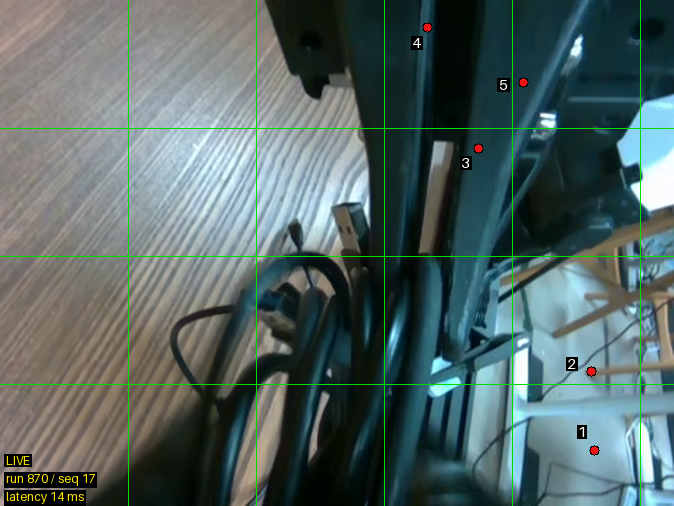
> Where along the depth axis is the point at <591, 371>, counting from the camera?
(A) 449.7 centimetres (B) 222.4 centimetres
(B) 222.4 centimetres
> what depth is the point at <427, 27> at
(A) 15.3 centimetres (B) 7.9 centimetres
(B) 7.9 centimetres
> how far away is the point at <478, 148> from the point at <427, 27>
2.3 centimetres
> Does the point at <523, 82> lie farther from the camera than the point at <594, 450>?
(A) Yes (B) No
(B) No
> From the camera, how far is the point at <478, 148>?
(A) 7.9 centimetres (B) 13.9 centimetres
(A) 7.9 centimetres
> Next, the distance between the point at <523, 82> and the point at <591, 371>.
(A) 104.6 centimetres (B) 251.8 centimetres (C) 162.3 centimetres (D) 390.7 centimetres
(B) 251.8 centimetres
